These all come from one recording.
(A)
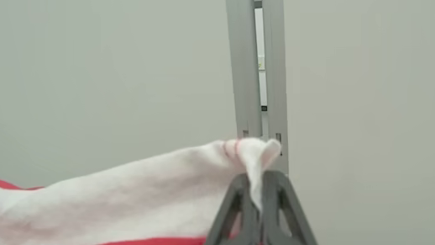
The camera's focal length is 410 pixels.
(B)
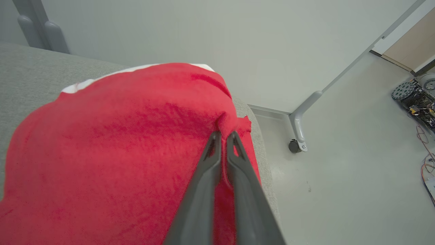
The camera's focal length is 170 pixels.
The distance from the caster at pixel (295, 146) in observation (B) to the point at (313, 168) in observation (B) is 6.0 inches.
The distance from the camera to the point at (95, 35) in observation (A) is 28.4 inches.
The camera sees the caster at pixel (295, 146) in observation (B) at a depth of 31.7 inches.
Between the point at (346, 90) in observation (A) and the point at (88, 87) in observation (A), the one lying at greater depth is the point at (88, 87) in observation (A).
